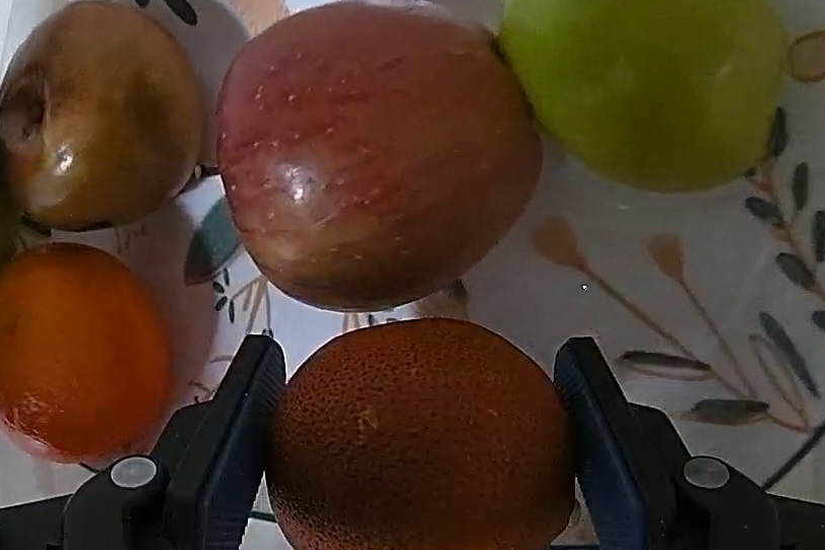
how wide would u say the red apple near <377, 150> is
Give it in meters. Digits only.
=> 0.060
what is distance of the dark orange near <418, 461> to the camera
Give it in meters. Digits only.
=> 0.083
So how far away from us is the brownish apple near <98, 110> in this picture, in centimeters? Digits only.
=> 14.2
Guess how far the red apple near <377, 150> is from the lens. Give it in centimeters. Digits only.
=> 10.8
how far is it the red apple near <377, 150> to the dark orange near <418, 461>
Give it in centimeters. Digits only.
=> 5.2
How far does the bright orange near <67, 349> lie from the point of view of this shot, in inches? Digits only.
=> 5.6
